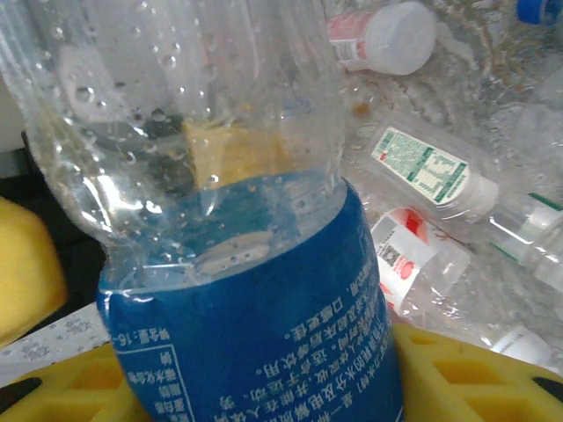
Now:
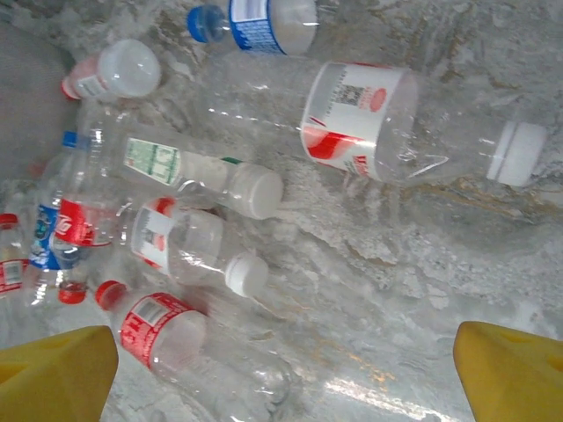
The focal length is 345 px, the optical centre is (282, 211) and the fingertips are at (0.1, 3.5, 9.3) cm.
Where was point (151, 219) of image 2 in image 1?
[396, 234]
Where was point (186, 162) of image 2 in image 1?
[475, 184]
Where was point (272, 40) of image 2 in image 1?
out of view
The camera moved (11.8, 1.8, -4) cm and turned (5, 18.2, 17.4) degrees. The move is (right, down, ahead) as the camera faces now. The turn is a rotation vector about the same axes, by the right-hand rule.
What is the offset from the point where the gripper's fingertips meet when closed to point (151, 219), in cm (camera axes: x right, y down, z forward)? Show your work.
Match in image 1: (396, 234)
Lens distortion: small
With the camera's turn undone = (396, 234) rotated by (-5, -18.2, -17.4) degrees = (290, 245)
Disparity in x = 290 - 151 = 139 px
Pixels from centre = 290 - 282 = 8 px
Depth = (focal length × move right - pixels from centre × move ahead) / disparity = (345 × 11.8 - 8 × (-4)) / 139 = (4071 - (-32)) / 139 = 4103 / 139 = 29.5 cm
Right of the camera = (x - centre x) × depth / focal length = (151 - 282) × 29.5 / 345 = -11.2 cm
Down from the camera = (y - centre y) × depth / focal length = (219 - 211) × 29.5 / 345 = 0.7 cm
From the fingertips = (right, down, depth) - fingertips = (-11.2, 0.7, 29.5) - (0.1, 3.5, 9.3) = (-11.3, -2.8, 20.2) cm
Between the fingers? no
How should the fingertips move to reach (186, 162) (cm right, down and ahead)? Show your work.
Match in image 1: (475, 184)
Lens distortion: small
With the camera's turn undone = (475, 184) rotated by (-5, -18.2, -17.4) degrees = (340, 181)
Disparity in x = 340 - 186 = 154 px
Pixels from centre = 340 - 282 = 58 px
Depth = (focal length × move right - pixels from centre × move ahead) / disparity = (345 × 11.8 - 58 × (-4)) / 154 = (4071 - (-232)) / 154 = 4303 / 154 = 27.9 cm
Right of the camera = (x - centre x) × depth / focal length = (186 - 282) × 27.9 / 345 = -7.8 cm
Down from the camera = (y - centre y) × depth / focal length = (162 - 211) × 27.9 / 345 = -4.0 cm
From the fingertips = (right, down, depth) - fingertips = (-7.8, -4.0, 27.9) - (0.1, 3.5, 9.3) = (-7.9, -7.5, 18.6) cm
Between the fingers? no
